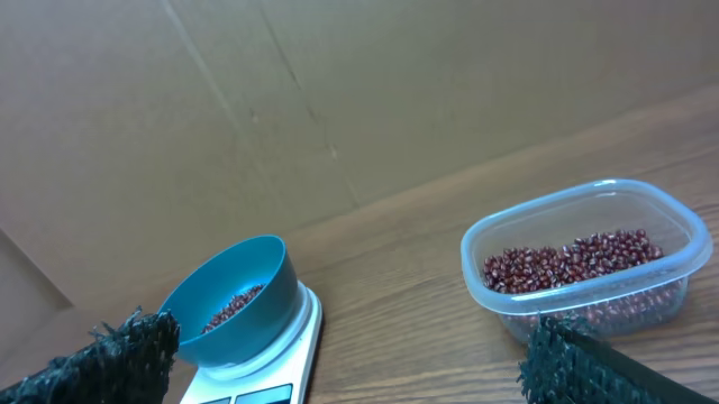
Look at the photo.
Q1. How much should the claw move across and up or down to aim at the scale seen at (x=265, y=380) in metres? Roughly is fine. Return JSON. Positive means right and down.
A1. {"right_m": -0.09, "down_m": 0.24}

Q2. What's the straight-line gap from fingertip to the bowl seen at (x=253, y=264) in metres? Roughly is fine. Return JSON.
A2. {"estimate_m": 0.41}

